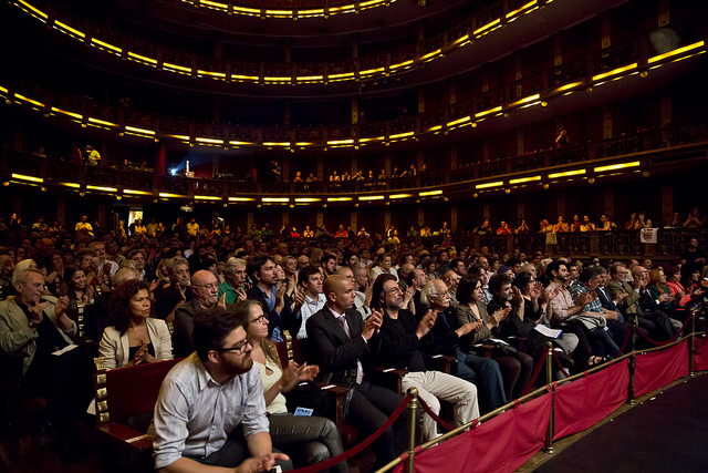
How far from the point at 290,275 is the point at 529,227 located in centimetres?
1330

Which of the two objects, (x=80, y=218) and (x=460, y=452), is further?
(x=80, y=218)

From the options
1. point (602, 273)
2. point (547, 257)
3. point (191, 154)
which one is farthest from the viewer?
point (191, 154)

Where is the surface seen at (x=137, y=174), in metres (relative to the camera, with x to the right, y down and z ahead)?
(-7.98, -2.28, 16.94)

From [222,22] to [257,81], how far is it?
2.78 meters

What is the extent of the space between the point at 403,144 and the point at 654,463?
16925 millimetres

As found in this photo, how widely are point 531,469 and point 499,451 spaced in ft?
1.45

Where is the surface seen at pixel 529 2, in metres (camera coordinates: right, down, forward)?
(5.01, -6.67, 13.13)

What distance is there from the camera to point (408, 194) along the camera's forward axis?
17.9 meters

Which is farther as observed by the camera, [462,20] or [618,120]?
[462,20]

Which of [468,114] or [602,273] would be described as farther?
[468,114]

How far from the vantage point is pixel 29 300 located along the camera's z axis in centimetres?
336

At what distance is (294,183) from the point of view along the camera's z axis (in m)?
19.7

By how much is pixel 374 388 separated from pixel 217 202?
678 inches

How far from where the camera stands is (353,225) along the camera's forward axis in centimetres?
2077

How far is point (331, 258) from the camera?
620cm

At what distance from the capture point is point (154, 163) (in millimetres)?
18766

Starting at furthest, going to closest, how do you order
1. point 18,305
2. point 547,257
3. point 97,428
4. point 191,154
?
point 191,154
point 547,257
point 18,305
point 97,428

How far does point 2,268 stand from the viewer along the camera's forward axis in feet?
17.7

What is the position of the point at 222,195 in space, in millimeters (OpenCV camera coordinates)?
(-5383, -1681, 18859)

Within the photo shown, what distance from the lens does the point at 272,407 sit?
2.45 metres

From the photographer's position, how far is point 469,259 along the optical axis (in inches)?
364

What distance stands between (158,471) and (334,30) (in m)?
19.9
